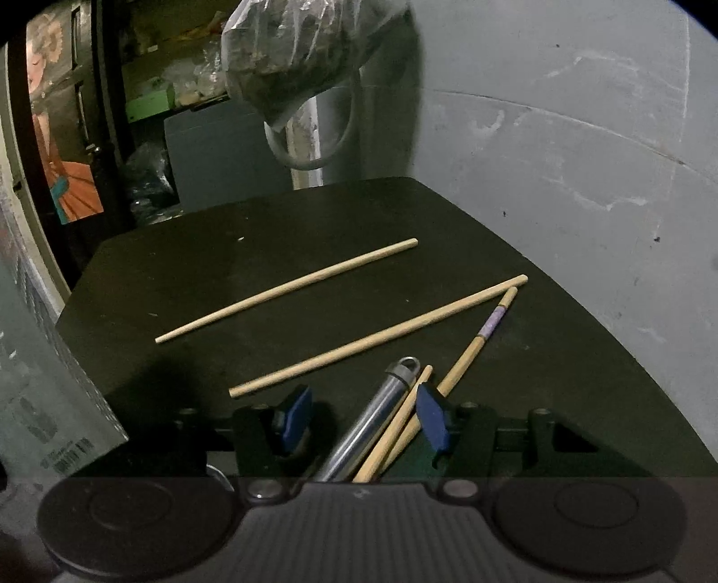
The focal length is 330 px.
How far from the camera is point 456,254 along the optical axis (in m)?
0.30

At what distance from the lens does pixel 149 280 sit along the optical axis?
286 mm

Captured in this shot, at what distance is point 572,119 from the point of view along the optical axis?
18.9 centimetres

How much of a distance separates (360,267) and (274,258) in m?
0.08

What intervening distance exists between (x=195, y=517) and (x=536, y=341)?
223 millimetres

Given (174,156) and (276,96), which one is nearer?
(276,96)

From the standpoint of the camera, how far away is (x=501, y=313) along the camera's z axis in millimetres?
228

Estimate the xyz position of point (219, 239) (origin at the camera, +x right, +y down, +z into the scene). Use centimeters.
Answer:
(-16.0, -8.2, 33.9)

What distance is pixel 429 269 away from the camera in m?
0.28

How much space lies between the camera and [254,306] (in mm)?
247

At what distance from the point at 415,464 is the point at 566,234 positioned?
0.726 ft

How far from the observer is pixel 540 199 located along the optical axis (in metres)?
0.26

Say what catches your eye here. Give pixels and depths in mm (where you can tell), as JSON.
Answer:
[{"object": "dark counter", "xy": [561, 367], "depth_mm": 190}, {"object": "metal handle", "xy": [375, 419], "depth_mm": 159}, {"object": "white basket", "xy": [40, 404]}]

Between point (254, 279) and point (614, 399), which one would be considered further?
point (254, 279)

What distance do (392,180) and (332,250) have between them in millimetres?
214

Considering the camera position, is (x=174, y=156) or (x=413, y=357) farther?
(x=174, y=156)

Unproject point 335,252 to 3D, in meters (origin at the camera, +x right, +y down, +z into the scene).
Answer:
(-0.026, -0.056, 0.304)

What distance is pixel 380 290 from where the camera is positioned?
0.846 feet
